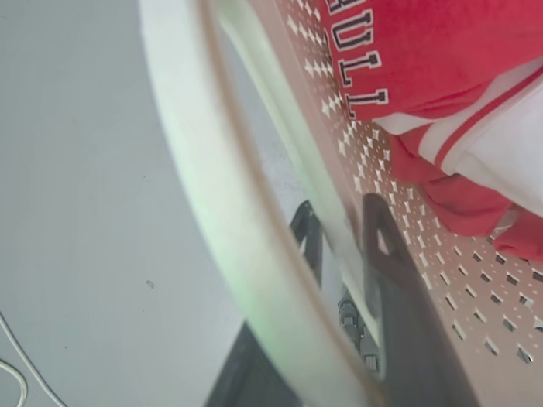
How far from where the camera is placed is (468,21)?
10.7 centimetres

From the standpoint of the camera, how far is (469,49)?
11.1 cm

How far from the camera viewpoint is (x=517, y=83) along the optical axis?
121mm

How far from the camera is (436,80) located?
0.122 meters

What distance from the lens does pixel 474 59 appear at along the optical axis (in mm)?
112

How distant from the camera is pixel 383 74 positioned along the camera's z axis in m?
0.136

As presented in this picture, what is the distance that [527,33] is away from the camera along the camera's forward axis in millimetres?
101

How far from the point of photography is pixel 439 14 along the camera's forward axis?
0.112m
